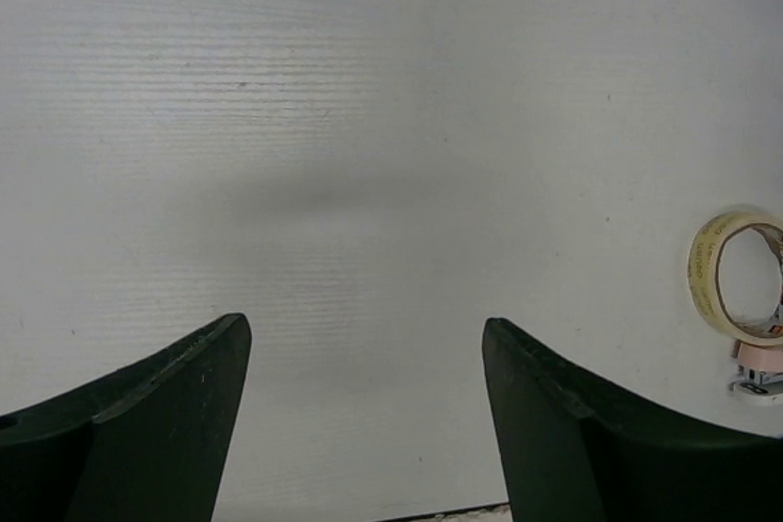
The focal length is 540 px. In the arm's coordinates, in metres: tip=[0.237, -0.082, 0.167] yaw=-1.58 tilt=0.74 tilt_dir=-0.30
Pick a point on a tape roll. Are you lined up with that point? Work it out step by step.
Tape roll: at (776, 330)
Going straight down, the gripper lands at: (306, 246)
Gap right in the image ~ 0.324 m
Gap up in the image ~ -0.067 m
Image right, in the arm's axes = (cos(yaw), sin(yaw)) = (cos(-1.58), sin(-1.58)) = (-0.009, -1.000)
Image up, in the arm's axes = (-sin(yaw), cos(yaw)) = (1.000, -0.009)
Move = gap right * image right + gap up * image up = 0.324 * (-0.009, -1.000) + (-0.067) * (1.000, -0.009) = (-0.070, -0.323) m
Goal = tip + move = (0.237, -0.082) + (-0.070, -0.323) = (0.167, -0.405) m
Distance to move = sqrt((-0.070)**2 + (-0.323)**2) = 0.330 m
Lined up (within 0.02 m)? 0.330 >= 0.02, so no
